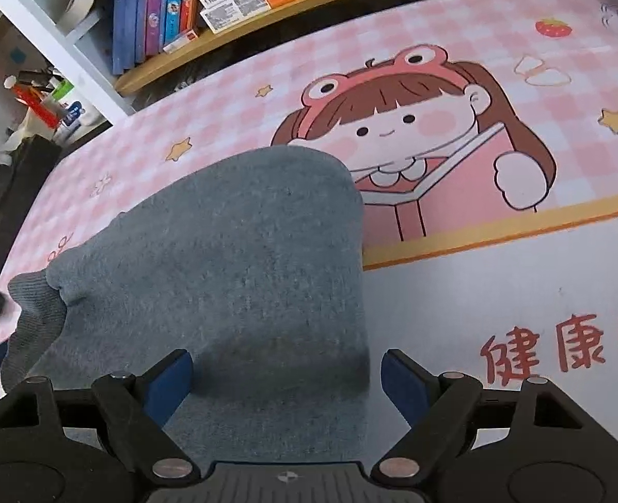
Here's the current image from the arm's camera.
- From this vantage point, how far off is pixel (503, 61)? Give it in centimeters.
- 25.7 cm
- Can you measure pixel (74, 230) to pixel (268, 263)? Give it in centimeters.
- 37.9 cm
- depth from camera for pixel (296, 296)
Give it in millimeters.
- 124 mm
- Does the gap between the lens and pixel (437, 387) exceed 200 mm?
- no
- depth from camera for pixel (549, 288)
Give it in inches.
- 6.4 in
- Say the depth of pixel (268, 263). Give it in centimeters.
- 13.0 cm
